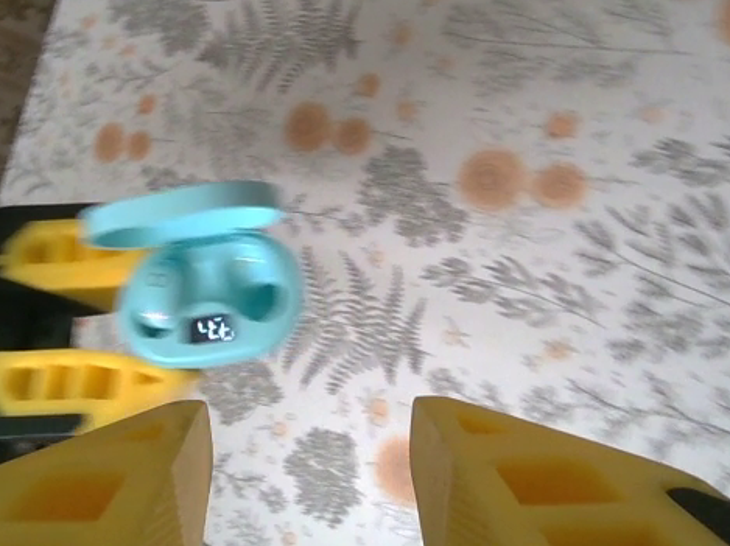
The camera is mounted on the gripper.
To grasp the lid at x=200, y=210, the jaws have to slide left.
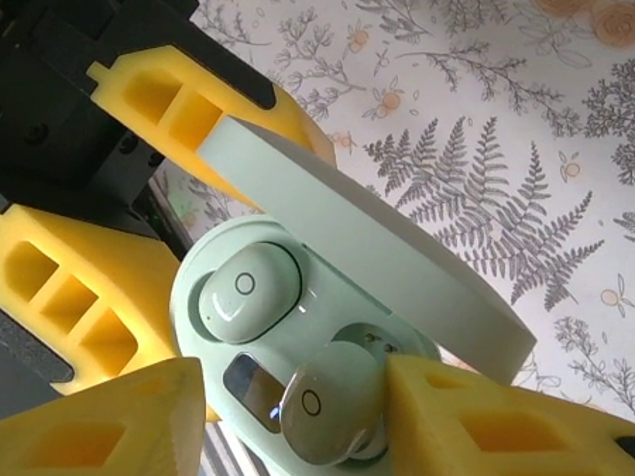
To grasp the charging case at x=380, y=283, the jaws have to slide right.
